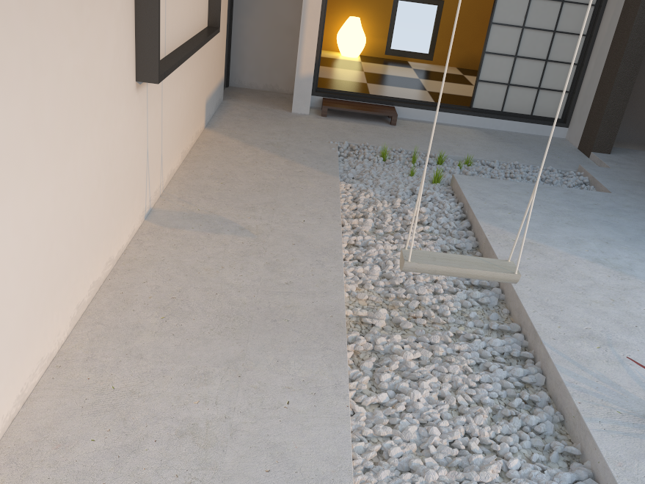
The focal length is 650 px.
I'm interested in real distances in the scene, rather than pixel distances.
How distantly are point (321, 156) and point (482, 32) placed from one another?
16.1 feet

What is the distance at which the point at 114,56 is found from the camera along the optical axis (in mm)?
2715

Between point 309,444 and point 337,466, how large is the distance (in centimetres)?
13

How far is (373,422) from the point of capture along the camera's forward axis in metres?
2.26

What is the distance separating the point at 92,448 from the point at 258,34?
5.42 meters

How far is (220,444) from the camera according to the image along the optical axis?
2010 millimetres

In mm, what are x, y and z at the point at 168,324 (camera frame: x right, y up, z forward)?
(-626, -334, 2608)

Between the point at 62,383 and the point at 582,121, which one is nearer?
the point at 62,383

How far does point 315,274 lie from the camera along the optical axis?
10.4ft

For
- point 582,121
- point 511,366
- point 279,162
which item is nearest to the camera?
point 511,366

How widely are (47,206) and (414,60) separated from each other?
758 cm

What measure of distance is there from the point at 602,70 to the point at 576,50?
13.6ft

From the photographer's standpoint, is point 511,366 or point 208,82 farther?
point 208,82

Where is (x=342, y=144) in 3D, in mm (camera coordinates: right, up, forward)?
(161, 790, 5366)

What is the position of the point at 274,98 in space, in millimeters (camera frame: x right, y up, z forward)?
(-474, 1412, 6563)

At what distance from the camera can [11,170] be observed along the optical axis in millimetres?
1848

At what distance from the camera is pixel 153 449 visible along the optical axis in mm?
1954

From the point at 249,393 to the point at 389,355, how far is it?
27.4 inches

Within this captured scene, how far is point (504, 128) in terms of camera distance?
257 inches

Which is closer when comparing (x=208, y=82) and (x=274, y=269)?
(x=274, y=269)

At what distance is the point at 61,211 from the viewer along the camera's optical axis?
7.42 ft

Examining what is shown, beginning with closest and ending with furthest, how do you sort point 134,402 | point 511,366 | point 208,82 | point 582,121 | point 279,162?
point 134,402, point 511,366, point 279,162, point 208,82, point 582,121

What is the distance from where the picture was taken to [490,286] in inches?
133
